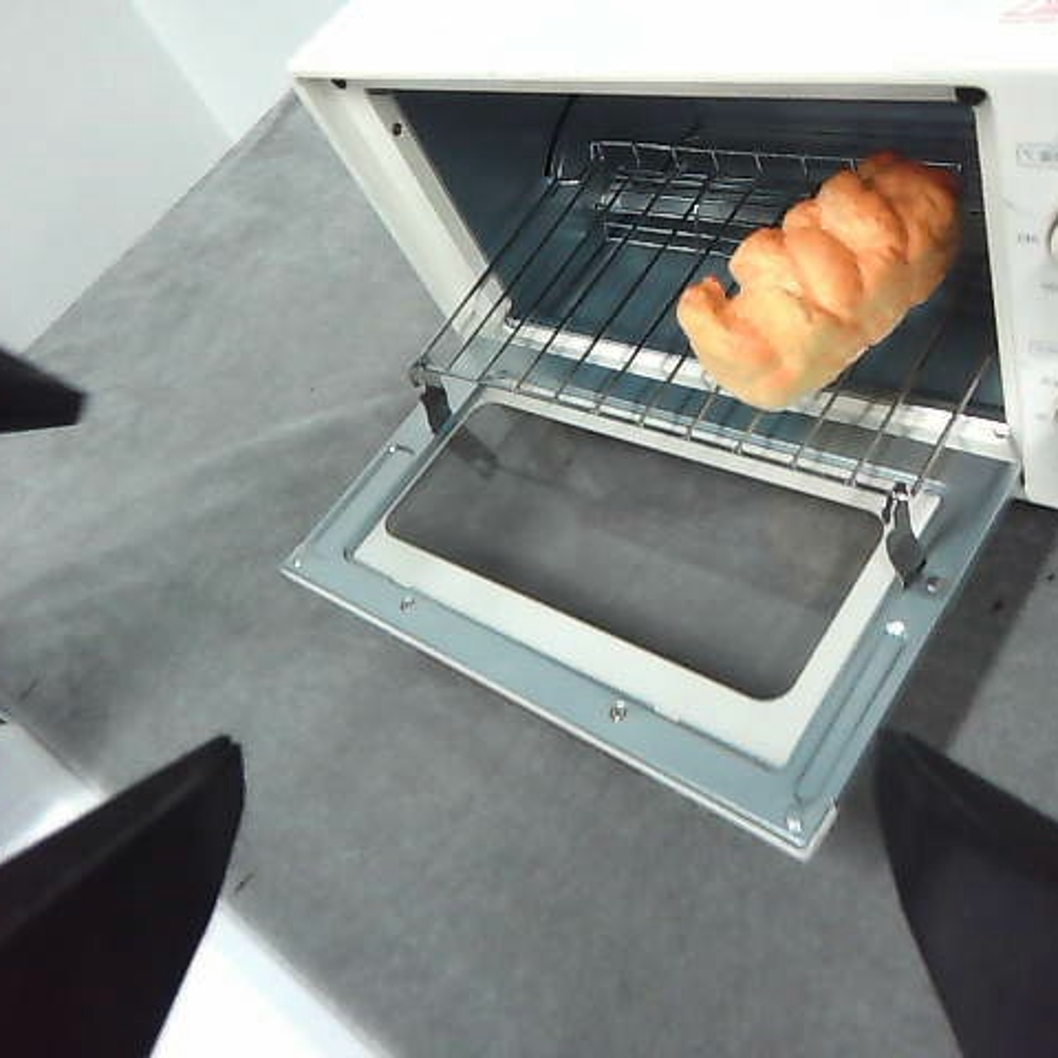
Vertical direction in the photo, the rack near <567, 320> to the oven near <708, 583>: down.
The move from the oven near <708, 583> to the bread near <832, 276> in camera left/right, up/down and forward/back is 2.7 centimeters to the right, 11.0 centimeters up and 9.5 centimeters back.
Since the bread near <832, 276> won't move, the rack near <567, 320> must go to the right in the image to meet it.
